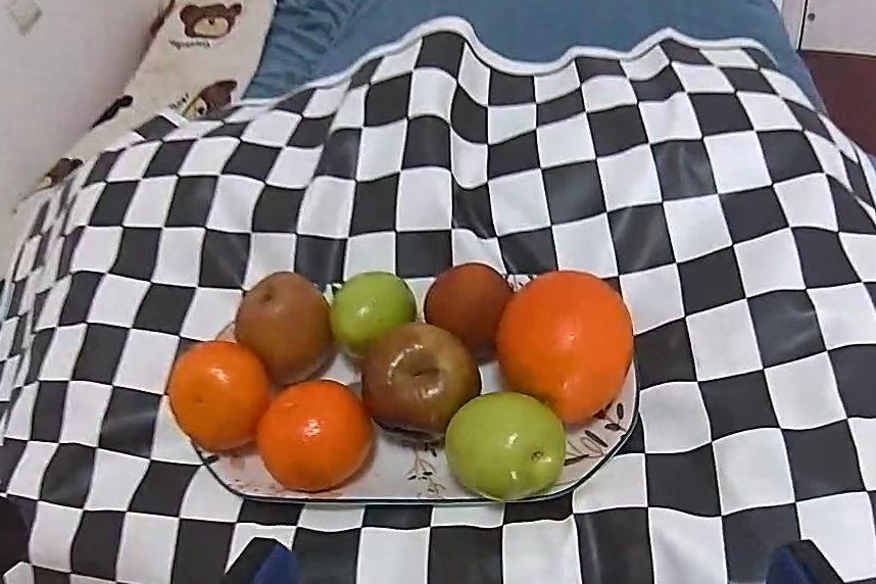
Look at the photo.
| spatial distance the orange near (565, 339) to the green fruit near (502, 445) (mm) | 65 |
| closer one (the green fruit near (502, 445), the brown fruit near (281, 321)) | green fruit |
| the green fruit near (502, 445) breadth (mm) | 59 |
